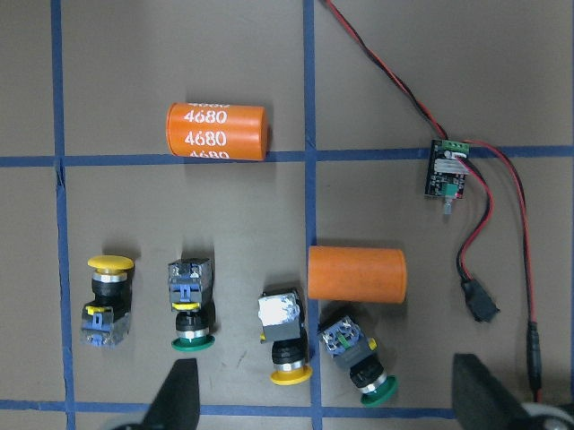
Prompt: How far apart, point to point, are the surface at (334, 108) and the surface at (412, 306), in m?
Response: 0.196

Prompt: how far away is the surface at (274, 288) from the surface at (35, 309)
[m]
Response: 0.235

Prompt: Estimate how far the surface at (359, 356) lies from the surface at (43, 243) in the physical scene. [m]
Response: 0.315

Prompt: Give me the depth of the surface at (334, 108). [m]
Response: 0.380

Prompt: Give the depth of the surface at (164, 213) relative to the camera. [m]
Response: 0.393

